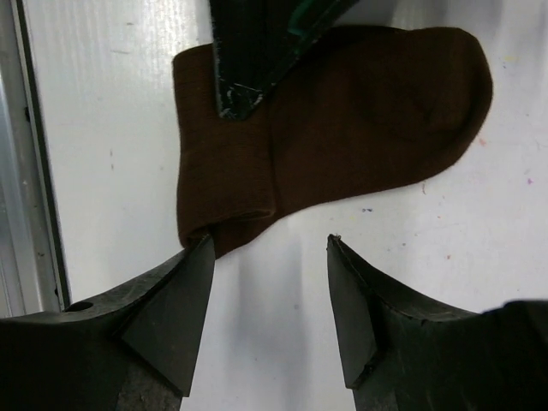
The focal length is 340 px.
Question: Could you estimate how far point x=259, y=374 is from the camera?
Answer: 0.221 meters

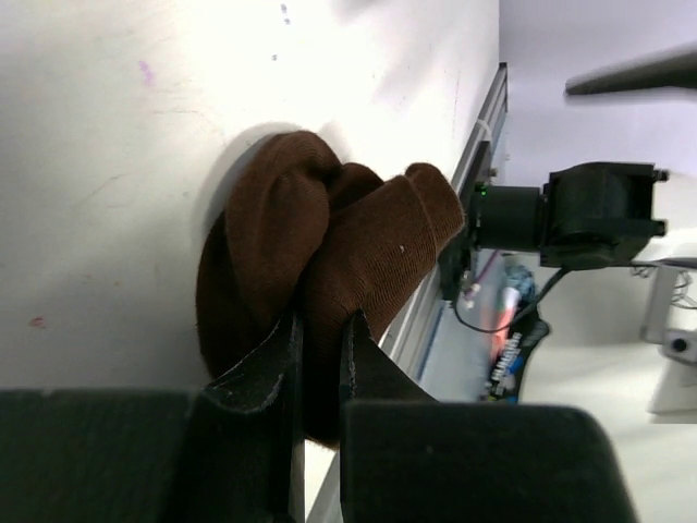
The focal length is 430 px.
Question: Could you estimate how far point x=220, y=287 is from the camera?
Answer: 0.122 meters

